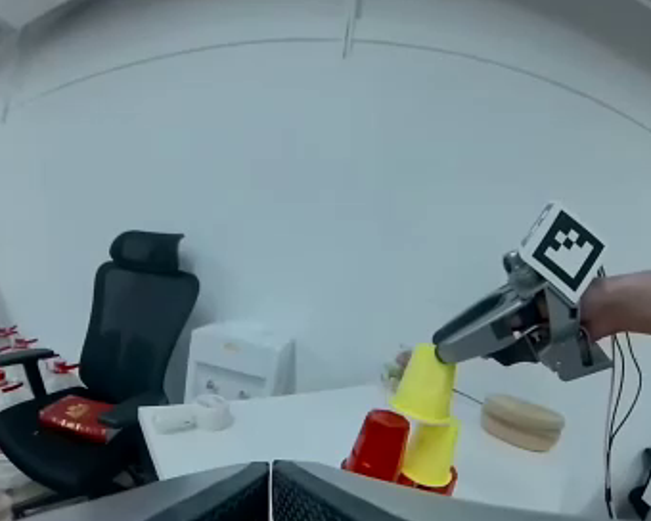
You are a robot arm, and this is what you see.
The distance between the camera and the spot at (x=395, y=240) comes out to 111.8 centimeters.
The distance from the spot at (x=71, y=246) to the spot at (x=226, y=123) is 107.2 centimeters.
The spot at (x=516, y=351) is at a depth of 29.1 centimeters.
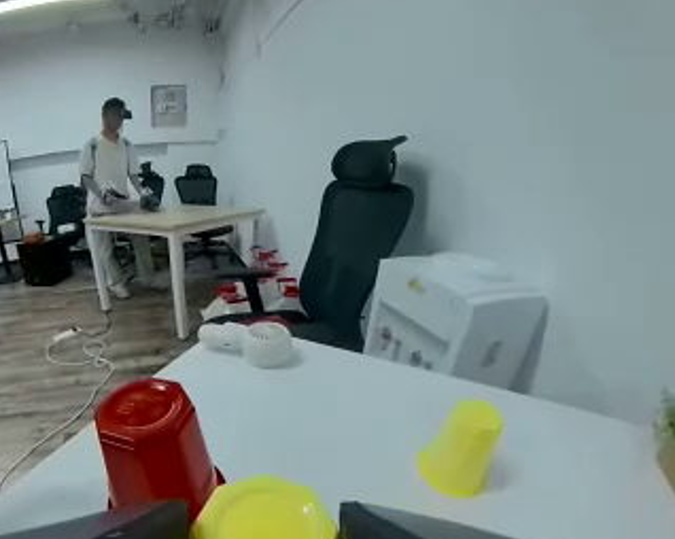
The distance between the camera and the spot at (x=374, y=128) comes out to 131.2 centimeters.
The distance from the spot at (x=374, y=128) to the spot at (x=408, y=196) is 53.1 centimeters.
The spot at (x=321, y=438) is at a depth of 31.2 centimeters.
